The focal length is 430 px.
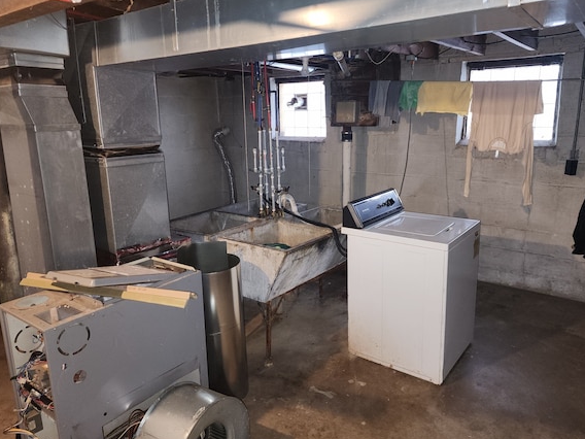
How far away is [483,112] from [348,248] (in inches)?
74.8

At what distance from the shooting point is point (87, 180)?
2830mm

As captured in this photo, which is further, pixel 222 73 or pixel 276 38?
pixel 222 73

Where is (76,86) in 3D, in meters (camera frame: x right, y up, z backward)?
(-1.39, 0.86, -2.80)

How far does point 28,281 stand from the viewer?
2.05 m

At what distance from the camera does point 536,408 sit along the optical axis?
2.54 m

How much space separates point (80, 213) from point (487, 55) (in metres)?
3.68

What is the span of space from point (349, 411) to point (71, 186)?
2.12 m

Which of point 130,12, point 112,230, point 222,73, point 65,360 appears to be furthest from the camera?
point 222,73

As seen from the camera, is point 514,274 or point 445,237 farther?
point 514,274

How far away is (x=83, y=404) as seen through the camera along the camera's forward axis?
5.83ft

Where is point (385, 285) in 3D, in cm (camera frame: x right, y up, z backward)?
(61, -44, -281)

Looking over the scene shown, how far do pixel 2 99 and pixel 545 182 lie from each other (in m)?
4.20

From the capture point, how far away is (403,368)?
2886 mm

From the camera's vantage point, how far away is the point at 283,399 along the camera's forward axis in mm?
2708

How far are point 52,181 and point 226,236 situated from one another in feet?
4.52

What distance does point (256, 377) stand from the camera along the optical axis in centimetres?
294

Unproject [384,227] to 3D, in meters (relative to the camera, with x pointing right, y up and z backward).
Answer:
(0.63, -0.05, -2.91)

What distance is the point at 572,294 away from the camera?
3.93 metres

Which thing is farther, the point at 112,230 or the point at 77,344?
the point at 112,230

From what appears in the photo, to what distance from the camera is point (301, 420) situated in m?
2.52

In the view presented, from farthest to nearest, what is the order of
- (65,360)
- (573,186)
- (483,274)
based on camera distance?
1. (483,274)
2. (573,186)
3. (65,360)

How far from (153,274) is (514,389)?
2.33 meters
